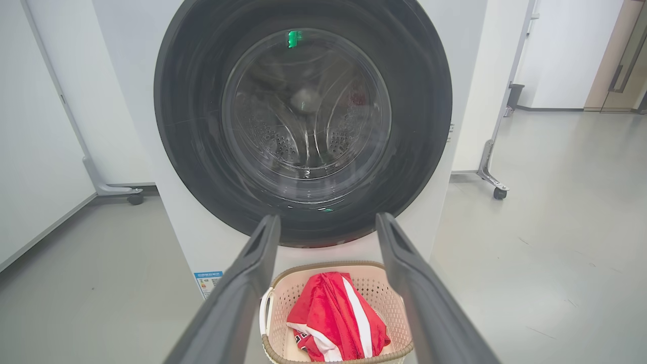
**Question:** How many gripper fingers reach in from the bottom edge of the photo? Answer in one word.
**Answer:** Two

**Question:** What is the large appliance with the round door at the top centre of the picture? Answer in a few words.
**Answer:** A front-loading washing machine

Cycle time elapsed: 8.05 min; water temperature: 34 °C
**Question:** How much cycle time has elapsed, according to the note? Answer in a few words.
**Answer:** 8.05 min

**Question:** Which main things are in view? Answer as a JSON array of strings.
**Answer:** ["washing machine", "basket", "red and white cloth", "gripper fingers", "white panels", "floor"]

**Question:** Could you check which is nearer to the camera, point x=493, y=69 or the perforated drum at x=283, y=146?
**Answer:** the perforated drum at x=283, y=146

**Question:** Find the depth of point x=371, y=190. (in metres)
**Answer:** 0.479 m

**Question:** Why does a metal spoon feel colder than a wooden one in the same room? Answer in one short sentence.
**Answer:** Metal conducts heat away from your hand faster than wood does.

